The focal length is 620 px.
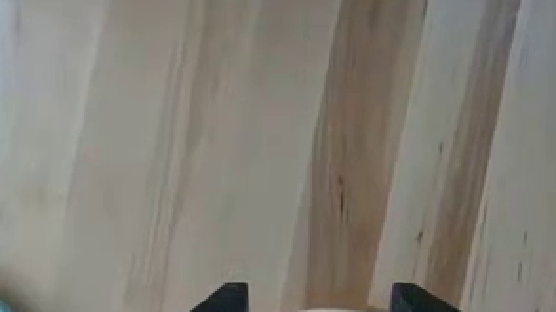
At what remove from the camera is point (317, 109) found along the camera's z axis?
329mm

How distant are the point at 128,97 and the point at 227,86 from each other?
59mm

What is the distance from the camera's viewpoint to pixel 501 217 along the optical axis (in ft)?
1.00

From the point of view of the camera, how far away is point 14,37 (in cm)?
37.4

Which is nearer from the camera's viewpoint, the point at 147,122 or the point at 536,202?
the point at 536,202

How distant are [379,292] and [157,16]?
0.20 metres

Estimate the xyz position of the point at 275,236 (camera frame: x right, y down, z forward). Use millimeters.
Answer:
(-2, 43, 327)

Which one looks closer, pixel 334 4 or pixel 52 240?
pixel 334 4

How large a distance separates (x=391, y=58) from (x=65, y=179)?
19.6 cm

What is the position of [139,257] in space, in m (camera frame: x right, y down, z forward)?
(-0.078, 0.057, 0.342)

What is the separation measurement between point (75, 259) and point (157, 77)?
0.12m

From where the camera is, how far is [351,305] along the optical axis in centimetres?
31.5

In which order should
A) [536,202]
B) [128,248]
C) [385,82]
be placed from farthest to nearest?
[128,248], [385,82], [536,202]

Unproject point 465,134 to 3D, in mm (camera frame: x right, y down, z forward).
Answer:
(94, -11, 312)

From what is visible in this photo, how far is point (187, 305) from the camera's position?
0.33 m

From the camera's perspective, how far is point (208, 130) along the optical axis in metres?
0.34

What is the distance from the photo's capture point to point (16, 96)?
0.37 metres

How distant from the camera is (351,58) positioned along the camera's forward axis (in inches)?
12.93

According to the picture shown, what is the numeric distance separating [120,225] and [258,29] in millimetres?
133

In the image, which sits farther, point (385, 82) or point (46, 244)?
point (46, 244)

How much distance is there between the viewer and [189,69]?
34.8cm

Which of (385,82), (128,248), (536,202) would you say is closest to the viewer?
(536,202)

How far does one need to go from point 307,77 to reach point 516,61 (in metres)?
0.10
